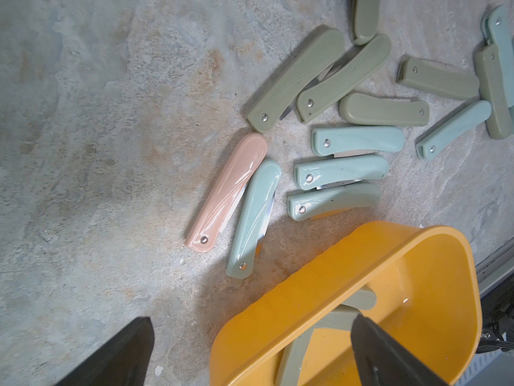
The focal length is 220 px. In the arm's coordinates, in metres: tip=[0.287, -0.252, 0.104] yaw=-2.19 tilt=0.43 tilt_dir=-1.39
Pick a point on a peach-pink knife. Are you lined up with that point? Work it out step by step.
Peach-pink knife: at (227, 194)
Where the gripper would land: (220, 248)
Offset right in the image ≈ 0.004 m
Offset up in the image ≈ 0.044 m
Image right, in the arm's axes = (cos(yaw), sin(yaw)) = (cos(-2.19), sin(-2.19)) = (-0.580, -0.814)
Image up, in the arm's axes = (-sin(yaw), cos(yaw)) = (0.814, -0.580)
Move = offset right * image right + offset up * image up = 0.004 * (-0.580, -0.814) + 0.044 * (0.814, -0.580) = (0.033, -0.029) m
Target = tip + move = (0.287, -0.252) + (0.033, -0.029) = (0.320, -0.281) m
Length of the move = sqrt(0.033^2 + (-0.029)^2) = 0.044 m
Lined up (within 0.02 m)? 0.044 >= 0.02, so no
